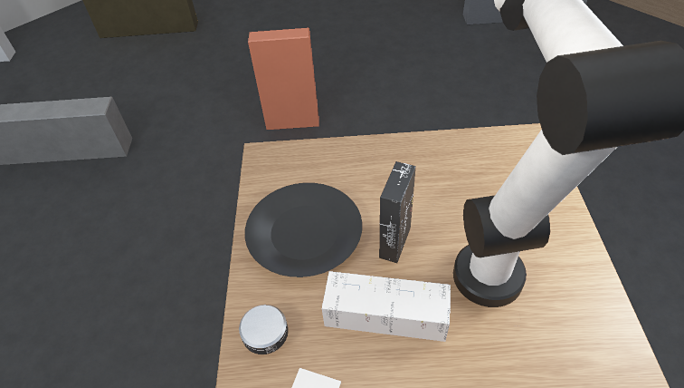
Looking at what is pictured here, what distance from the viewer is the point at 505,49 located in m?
2.756

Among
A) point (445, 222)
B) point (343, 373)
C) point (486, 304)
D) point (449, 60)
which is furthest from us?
point (449, 60)

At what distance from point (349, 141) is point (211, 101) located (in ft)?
5.046

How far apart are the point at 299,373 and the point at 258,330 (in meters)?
0.103

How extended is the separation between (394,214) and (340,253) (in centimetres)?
17.3

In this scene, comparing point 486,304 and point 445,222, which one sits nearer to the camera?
point 486,304

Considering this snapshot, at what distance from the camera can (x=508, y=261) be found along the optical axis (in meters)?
0.883

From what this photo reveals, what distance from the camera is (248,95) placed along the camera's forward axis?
2.607 metres

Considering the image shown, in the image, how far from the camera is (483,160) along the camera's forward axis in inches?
47.02

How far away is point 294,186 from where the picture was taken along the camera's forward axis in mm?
1143

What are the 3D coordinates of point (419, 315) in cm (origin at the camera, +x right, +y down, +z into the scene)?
(13.1, 20.6, 87.1)

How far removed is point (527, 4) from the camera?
0.803 m

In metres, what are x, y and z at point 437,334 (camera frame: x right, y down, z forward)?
(0.166, 0.245, 0.895)

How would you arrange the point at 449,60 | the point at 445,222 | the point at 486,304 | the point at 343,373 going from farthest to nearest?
the point at 449,60 → the point at 445,222 → the point at 486,304 → the point at 343,373

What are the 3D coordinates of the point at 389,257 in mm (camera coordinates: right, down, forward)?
(94, 126, 1017)

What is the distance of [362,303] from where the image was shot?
0.892m

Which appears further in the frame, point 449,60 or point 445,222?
point 449,60

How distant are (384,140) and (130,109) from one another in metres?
1.797

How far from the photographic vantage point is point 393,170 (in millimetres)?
928

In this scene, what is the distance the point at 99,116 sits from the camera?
7.117ft

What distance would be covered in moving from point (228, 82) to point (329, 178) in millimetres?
1697

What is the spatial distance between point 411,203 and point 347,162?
0.866 feet
